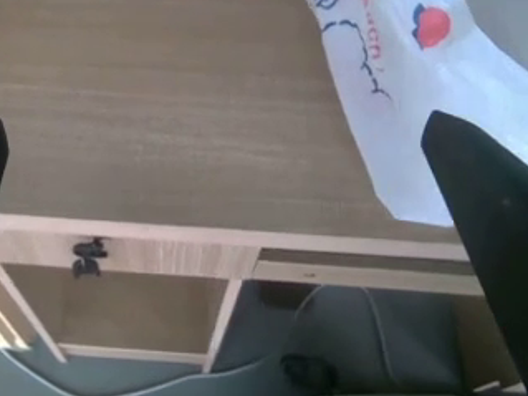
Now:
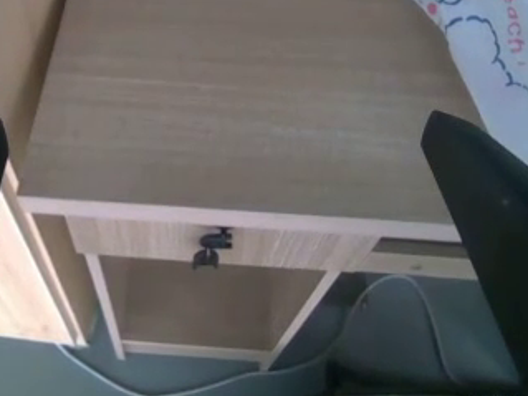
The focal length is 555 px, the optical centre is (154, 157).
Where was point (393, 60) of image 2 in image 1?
[283, 64]
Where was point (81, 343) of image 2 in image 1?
[22, 346]
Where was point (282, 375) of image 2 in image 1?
[226, 377]
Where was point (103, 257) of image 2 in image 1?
[5, 265]
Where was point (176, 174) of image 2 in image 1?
[43, 183]
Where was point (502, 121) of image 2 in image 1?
[368, 129]
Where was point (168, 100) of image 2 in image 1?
[46, 106]
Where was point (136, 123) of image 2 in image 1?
[10, 130]
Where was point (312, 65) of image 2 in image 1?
[199, 70]
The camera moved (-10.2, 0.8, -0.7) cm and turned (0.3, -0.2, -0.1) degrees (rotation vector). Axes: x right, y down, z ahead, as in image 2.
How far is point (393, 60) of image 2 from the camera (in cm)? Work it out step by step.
Match in image 1: (283, 64)
Lens distortion: small
Without the rotation = (283, 64) rotated by (-0.3, 0.2, 0.1) degrees = (285, 67)
Disparity in x = 285 − 393 = -108 px
Pixels from centre = 285 − 154 = 131 px
Depth = (focal length × move right − pixels from centre × move ahead) ÷ disparity = (555 × (-10.2) − 131 × (-0.7)) ÷ (-108) = (-5661 − (-91.7)) ÷ (-108) = -5569.3 ÷ (-108) = 51.6 cm
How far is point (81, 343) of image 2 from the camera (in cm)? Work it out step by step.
Match in image 1: (22, 346)
Lens distortion: small
Without the rotation = (22, 346) rotated by (-0.3, 0.2, 0.1) degrees = (23, 349)
Disparity in x = 23 − 81 = -58 px
Pixels from centre = 23 − 154 = -131 px
Depth = (focal length × move right − pixels from centre × move ahead) ÷ disparity = (555 × (-10.2) − (-131) × (-0.7)) ÷ (-58) = (-5661 − 91.7) ÷ (-58) = -5752.7 ÷ (-58) = 99.2 cm
